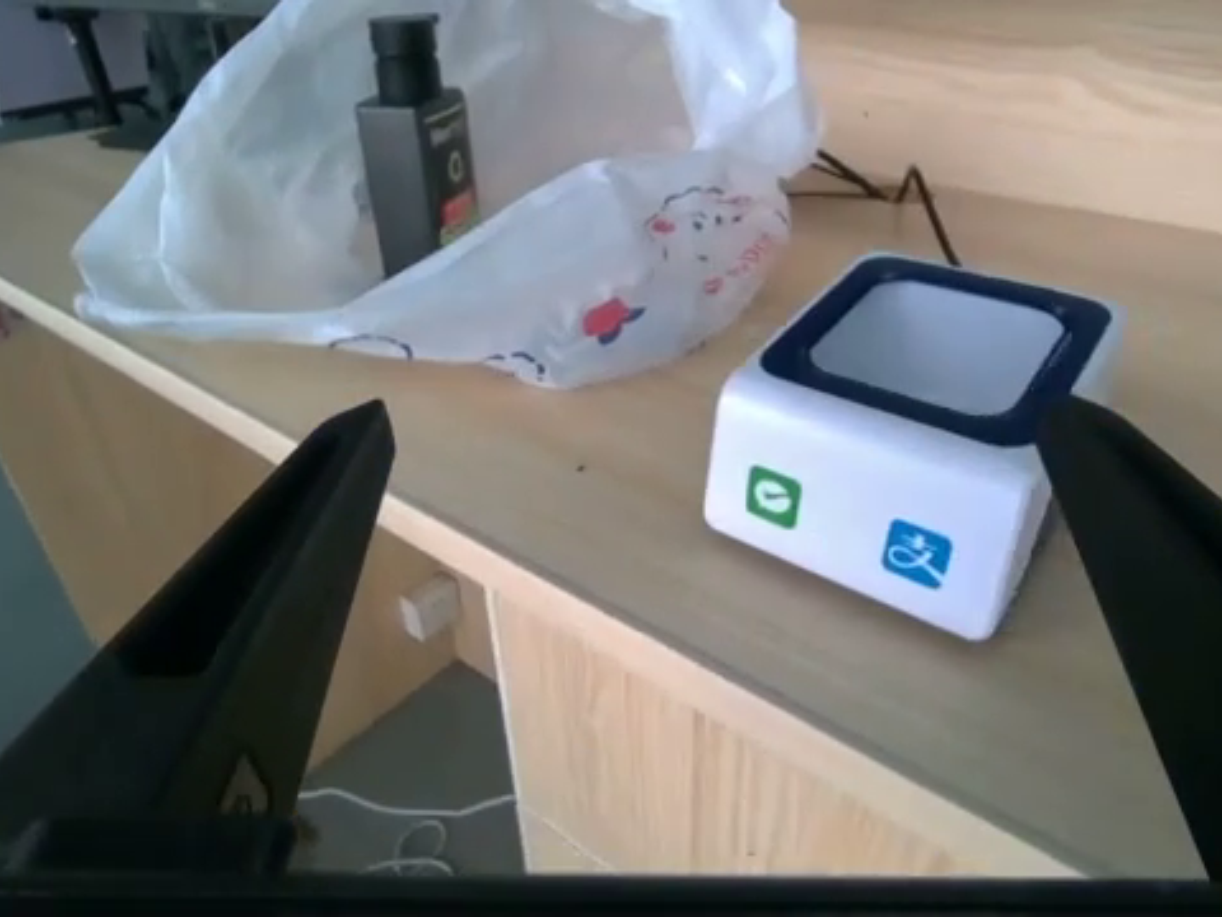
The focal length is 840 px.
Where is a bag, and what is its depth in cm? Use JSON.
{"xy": [640, 100], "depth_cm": 48.7}
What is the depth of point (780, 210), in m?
0.42
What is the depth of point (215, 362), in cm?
39.5
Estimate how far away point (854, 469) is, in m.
0.22
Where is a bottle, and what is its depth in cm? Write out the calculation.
Position in the image: (413, 115)
Opposite edges: (361, 150), (467, 134)
Span in the image = √((467 − 361)² + (150 − 134)²) = 107 px
True span ≈ 5.2 cm
Distance = focal length × true span ÷ span in the image = 840 × 5.2 ÷ 107 = 40.8 cm
